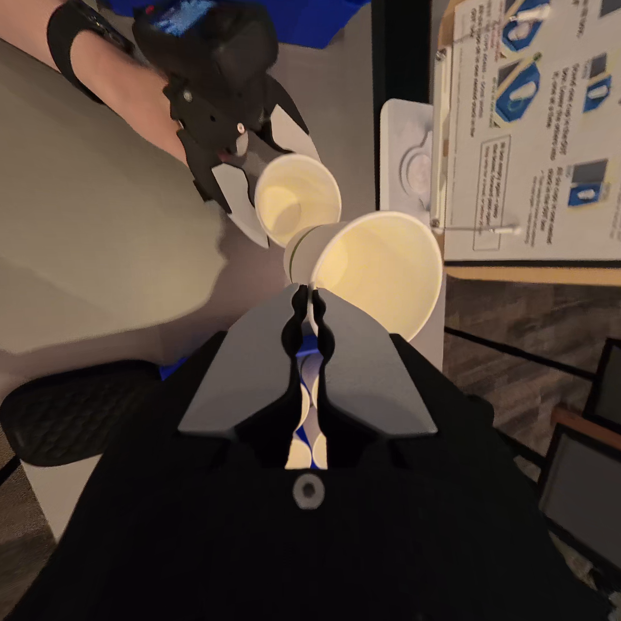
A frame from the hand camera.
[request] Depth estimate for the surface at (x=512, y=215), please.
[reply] In camera coordinates, the surface at (x=512, y=215) has a depth of 30.4 cm.
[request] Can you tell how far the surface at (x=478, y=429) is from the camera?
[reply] From where the picture was taken, the surface at (x=478, y=429) is about 6.4 cm away.
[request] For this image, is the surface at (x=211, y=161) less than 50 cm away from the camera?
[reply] Yep.
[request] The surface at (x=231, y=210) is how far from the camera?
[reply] The surface at (x=231, y=210) appears at a camera distance of 24.7 cm.
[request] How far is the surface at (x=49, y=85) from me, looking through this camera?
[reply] The estimated depth of the surface at (x=49, y=85) from the camera is 28.9 cm.
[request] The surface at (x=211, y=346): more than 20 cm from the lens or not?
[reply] Nope.
